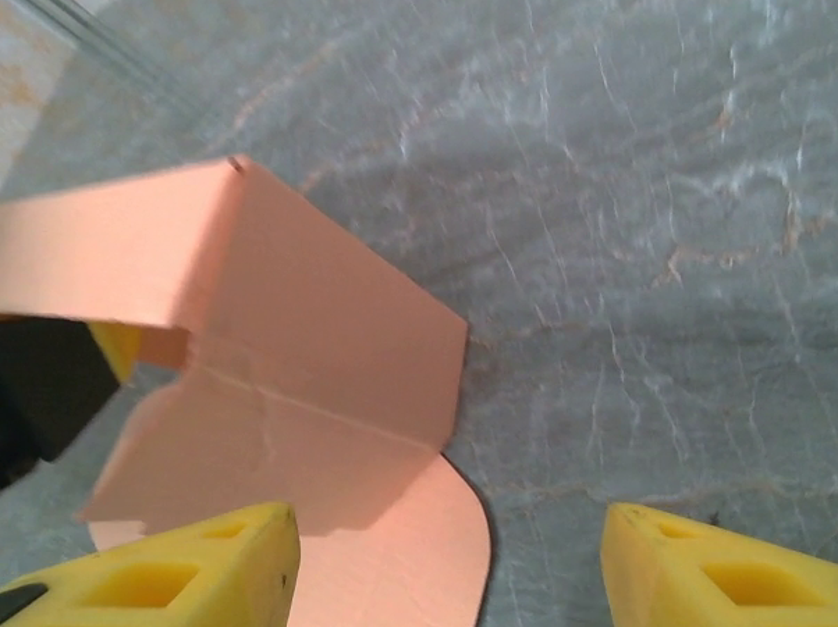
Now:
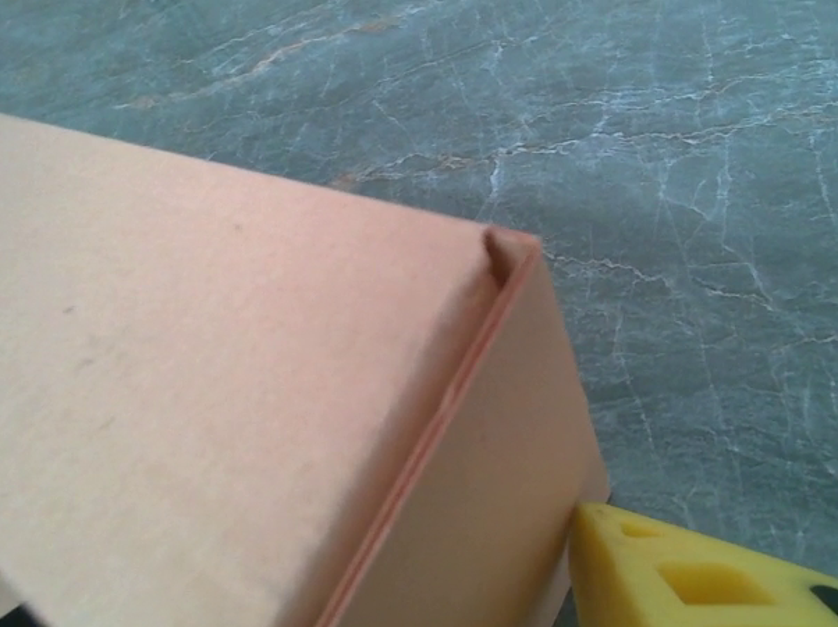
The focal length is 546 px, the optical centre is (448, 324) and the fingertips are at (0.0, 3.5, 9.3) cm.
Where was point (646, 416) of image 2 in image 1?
[510, 262]
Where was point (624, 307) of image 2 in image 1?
[490, 200]
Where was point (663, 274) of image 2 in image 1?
[512, 171]
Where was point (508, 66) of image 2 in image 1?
[401, 61]
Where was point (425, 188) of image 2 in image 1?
[361, 169]
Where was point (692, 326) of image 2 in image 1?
[532, 197]
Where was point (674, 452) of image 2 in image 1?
[528, 277]
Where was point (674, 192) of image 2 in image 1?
[515, 113]
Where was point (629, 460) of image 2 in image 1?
[501, 290]
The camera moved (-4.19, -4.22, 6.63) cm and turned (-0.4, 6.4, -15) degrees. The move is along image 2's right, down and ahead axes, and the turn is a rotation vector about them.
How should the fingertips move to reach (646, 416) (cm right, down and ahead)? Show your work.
In image 1: (510, 262)
Lens distortion: small
Corrected for the turn = (510, 262) rotated by (0.4, -6.4, 15) degrees = (464, 269)
Parallax in x = 464 − 646 = -182 px
Pixels from centre = 464 − 448 = 16 px
Depth = (focal length × move right − pixels from centre × move ahead) / parallax = (546 × (-4.19) − 16 × 6.63) / (-182) = (-2287.74 − 106.08) / (-182) = -2393.82 / (-182) = 13.2 cm
Right of the camera = (x − centre x) × depth / focal length = (646 − 448) × 13.2 / 546 = 4.8 cm
Down from the camera = (y − centre y) × depth / focal length = (416 − 324) × 13.2 / 546 = 2.2 cm
Offset = (right, down, depth) − fingertips = (4.8, 2.2, 13.2) − (0.0, 3.5, 9.3) = (4.8, -1.3, 3.9) cm
Between the fingers? no
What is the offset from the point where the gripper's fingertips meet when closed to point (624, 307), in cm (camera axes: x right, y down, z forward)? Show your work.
In image 1: (490, 200)
Lens distortion: small
Corrected for the turn = (490, 200) rotated by (0.4, -6.4, 15) degrees = (461, 204)
Parallax in x = 461 − 624 = -163 px
Pixels from centre = 461 − 448 = 13 px
Depth = (focal length × move right − pixels from centre × move ahead) / parallax = (546 × (-4.19) − 13 × 6.63) / (-163) = (-2287.74 − 86.19) / (-163) = -2373.93 / (-163) = 14.6 cm
Right of the camera = (x − centre x) × depth / focal length = (624 − 448) × 14.6 / 546 = 4.7 cm
Down from the camera = (y − centre y) × depth / focal length = (307 − 324) × 14.6 / 546 = -0.5 cm
Offset = (right, down, depth) − fingertips = (4.7, -0.5, 14.6) − (0.0, 3.5, 9.3) = (4.7, -4.0, 5.3) cm
Between the fingers? no
